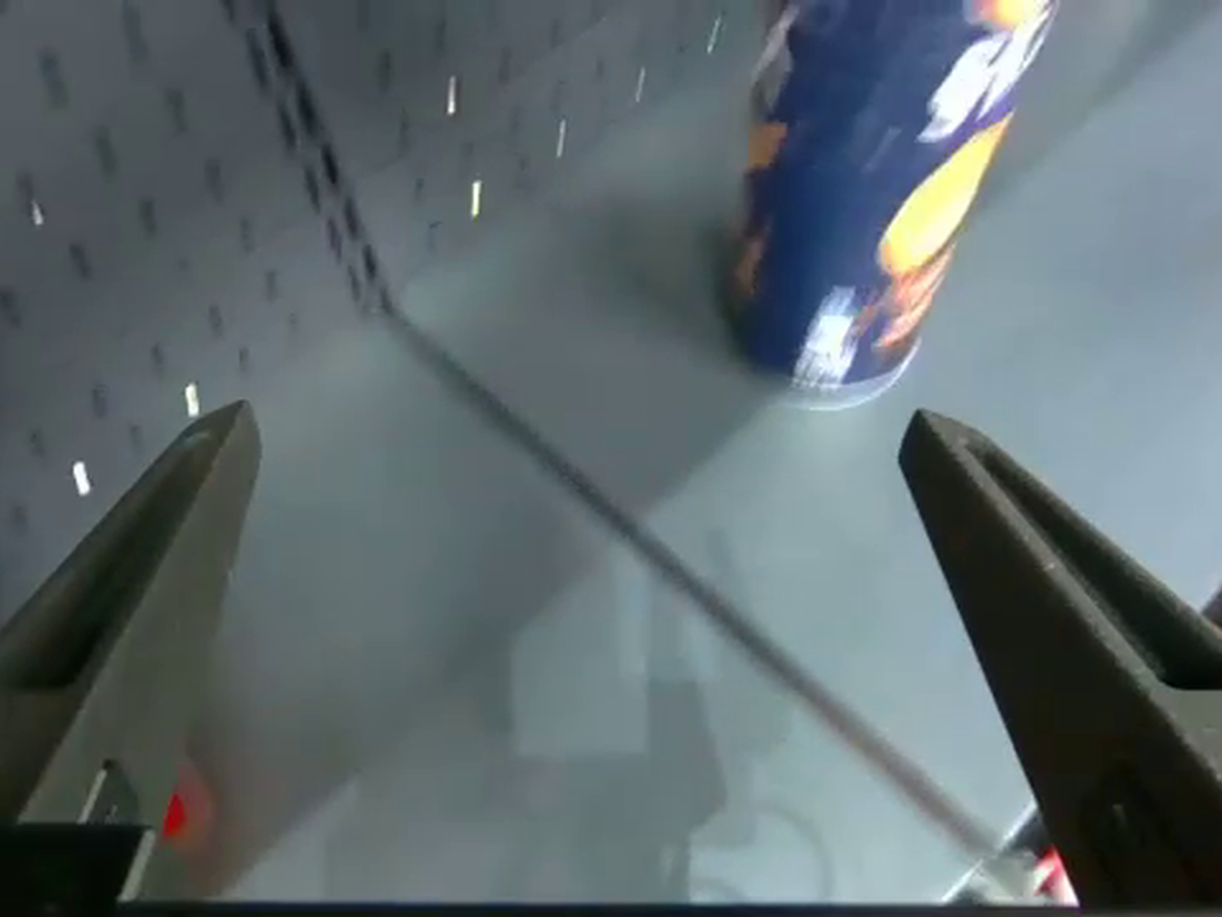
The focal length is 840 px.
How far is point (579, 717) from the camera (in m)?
0.26
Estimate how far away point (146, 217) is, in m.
0.28
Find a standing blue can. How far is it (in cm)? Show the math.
Location: (869, 217)
Edge pixels: (753, 126), (966, 216)
Size in the image = √((966 - 753)² + (216 - 126)²) = 231 px
Actual size ≈ 6.6 cm
Distance = focal length · actual size / size in the image = 840 · 6.6 / 231 = 24.0 cm
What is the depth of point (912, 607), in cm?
25.6
